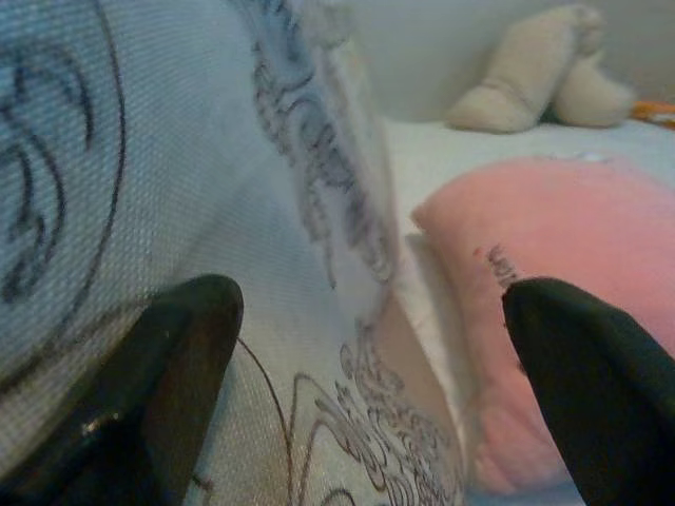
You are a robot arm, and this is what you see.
Looking at this photo, is point (451,404) farther from the camera than point (296,403)? Return a boolean.
=> True
Could you work out the distance between point (323,428) and point (259,203)?
=> Approx. 76 millimetres
What's the depth of point (558,263) in this frame?
=> Approx. 318 millimetres
Compute the depth of point (323,428) in camera coordinates.
=> Approx. 139 millimetres
Guess how far point (309,66) is from the lens.
=> Approx. 237 millimetres
For this image, determine the depth of point (421,252).
=> Approx. 590 millimetres
From this vantage point, how far off is point (259,203)?
=> Approx. 147 millimetres
